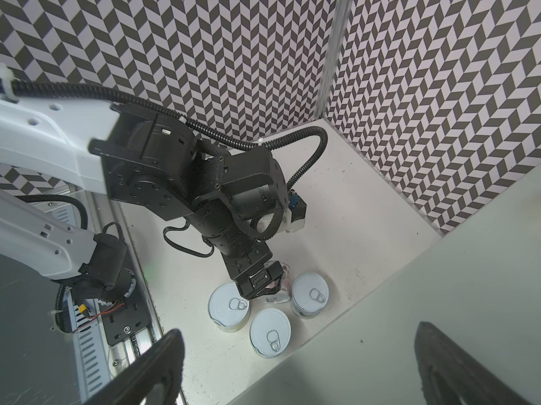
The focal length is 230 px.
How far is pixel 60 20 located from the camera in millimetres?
424

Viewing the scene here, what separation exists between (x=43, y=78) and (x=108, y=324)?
17.58 inches

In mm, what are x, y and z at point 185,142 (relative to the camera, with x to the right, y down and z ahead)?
(-76, -50, 215)

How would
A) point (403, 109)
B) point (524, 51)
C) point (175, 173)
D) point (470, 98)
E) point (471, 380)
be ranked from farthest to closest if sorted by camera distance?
1. point (403, 109)
2. point (470, 98)
3. point (524, 51)
4. point (175, 173)
5. point (471, 380)

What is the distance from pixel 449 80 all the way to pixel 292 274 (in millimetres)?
546

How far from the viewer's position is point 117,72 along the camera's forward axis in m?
0.50

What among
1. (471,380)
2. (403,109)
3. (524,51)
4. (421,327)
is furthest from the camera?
(403,109)

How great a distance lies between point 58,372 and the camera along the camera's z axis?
0.43 meters

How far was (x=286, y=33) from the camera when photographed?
1.972 feet

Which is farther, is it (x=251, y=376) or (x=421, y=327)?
(x=251, y=376)

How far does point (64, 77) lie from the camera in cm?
46.9

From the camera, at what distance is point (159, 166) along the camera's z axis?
0.18 m

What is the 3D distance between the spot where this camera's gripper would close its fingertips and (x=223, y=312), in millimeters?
373

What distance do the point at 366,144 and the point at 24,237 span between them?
0.81 metres

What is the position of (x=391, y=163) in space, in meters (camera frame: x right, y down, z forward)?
(0.385, -0.115, 0.691)

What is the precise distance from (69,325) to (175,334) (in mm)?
531

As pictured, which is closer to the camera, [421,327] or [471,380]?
[471,380]

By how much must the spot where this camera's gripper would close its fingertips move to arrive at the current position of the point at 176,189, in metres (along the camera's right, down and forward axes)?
(-0.087, -0.064, 0.111)

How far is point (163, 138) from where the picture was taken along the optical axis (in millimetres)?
199

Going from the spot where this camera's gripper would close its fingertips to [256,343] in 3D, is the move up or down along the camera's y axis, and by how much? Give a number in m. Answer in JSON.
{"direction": "down", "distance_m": 0.181}

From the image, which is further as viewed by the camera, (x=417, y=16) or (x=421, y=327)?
(x=417, y=16)

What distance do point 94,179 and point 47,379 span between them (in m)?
0.46

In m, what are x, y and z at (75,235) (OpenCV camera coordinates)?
(-0.280, 0.046, 0.348)

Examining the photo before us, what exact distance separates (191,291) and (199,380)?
15.9cm

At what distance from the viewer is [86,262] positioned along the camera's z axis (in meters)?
0.35

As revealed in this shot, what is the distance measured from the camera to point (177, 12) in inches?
18.89

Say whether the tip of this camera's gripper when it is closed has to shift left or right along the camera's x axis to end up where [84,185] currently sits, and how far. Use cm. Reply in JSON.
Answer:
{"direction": "left", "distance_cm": 16.0}
